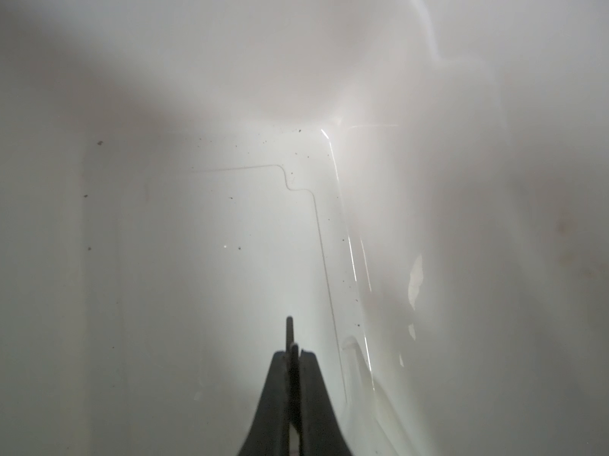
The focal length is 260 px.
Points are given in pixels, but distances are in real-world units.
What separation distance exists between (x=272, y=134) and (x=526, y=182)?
156mm

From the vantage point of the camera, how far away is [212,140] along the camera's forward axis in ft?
0.61

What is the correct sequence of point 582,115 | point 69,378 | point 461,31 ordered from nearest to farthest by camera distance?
point 582,115 < point 461,31 < point 69,378

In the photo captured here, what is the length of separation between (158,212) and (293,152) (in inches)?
4.17

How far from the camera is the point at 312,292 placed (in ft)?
0.62

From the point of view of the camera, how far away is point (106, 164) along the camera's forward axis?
167mm

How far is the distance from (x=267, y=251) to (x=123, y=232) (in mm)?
96

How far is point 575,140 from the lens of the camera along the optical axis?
0.240ft

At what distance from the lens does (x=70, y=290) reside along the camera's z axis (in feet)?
0.51

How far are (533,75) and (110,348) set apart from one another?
234 mm

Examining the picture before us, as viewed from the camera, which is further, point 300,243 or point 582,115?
point 300,243

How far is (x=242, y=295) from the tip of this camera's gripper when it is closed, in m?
0.09

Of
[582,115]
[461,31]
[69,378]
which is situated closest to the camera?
[582,115]

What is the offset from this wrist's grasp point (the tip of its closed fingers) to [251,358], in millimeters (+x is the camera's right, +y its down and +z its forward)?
(-32, 35, 79)

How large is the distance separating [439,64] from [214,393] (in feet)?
0.69

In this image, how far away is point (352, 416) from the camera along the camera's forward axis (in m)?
0.18

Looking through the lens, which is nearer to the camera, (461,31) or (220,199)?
(461,31)

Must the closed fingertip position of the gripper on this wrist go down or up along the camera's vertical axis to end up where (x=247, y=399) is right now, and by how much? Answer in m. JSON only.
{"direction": "down", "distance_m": 0.059}

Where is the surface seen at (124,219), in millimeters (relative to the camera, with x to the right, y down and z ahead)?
(-120, -6, 166)

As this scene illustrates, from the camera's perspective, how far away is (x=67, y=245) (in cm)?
15.6

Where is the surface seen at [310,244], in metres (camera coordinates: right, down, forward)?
(0.004, 0.011, 0.194)

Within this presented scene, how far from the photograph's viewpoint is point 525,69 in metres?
0.08

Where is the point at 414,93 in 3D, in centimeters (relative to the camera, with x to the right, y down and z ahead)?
(5.1, -5.9, 12.1)

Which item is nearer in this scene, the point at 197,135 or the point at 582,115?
the point at 582,115

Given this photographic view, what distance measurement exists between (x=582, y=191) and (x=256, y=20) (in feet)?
0.44

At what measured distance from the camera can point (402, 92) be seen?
127mm

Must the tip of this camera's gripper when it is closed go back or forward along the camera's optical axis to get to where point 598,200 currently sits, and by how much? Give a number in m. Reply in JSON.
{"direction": "back", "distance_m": 0.024}
